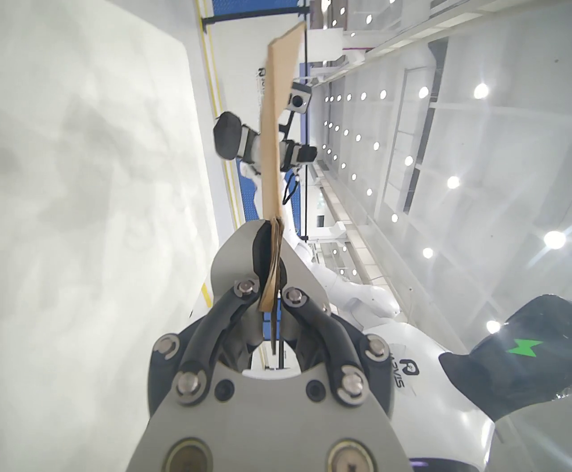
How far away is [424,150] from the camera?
4.28m

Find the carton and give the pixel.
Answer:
(271, 143)

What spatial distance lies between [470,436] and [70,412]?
587 millimetres

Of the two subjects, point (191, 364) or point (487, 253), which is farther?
point (487, 253)

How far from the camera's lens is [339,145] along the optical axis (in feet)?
23.31

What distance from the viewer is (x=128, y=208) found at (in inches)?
12.56

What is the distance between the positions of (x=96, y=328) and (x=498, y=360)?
0.68 m

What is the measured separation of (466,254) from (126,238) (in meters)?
4.68

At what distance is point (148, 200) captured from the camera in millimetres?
369

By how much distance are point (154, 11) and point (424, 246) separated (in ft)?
17.41

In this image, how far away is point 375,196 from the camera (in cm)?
582.8

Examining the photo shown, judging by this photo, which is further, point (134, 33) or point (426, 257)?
point (426, 257)

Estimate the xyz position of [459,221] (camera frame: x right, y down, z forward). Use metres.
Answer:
(3.215, -0.328, 3.561)

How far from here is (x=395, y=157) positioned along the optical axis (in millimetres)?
5042

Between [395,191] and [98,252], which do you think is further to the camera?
[395,191]

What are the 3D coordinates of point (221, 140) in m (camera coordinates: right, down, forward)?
(-0.066, -0.129, 0.273)

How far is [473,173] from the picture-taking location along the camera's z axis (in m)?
3.28

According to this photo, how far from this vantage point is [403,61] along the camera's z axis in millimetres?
4363
